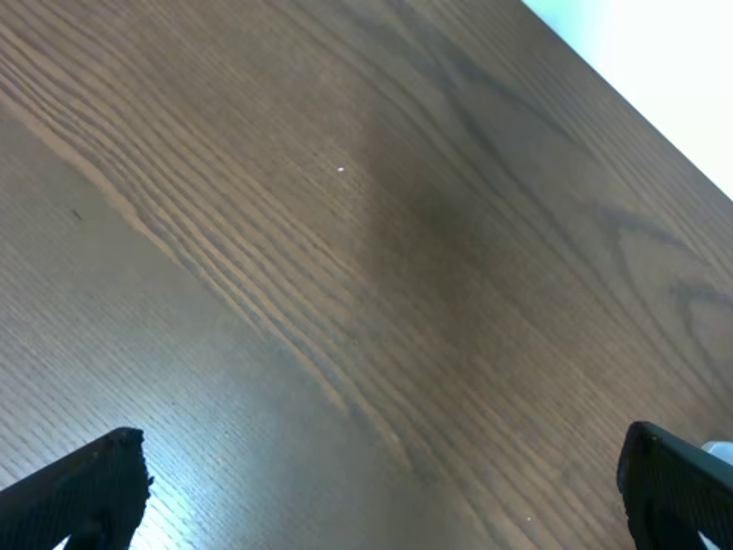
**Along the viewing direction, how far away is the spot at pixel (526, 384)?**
379 millimeters

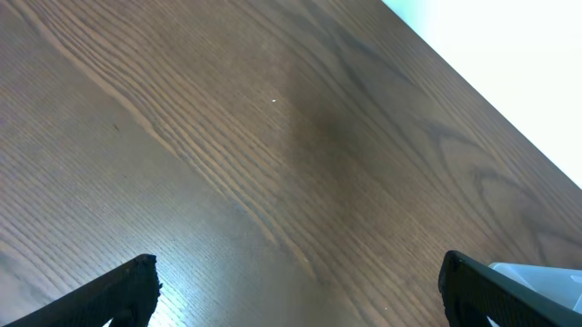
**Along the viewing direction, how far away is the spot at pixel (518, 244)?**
417 millimeters

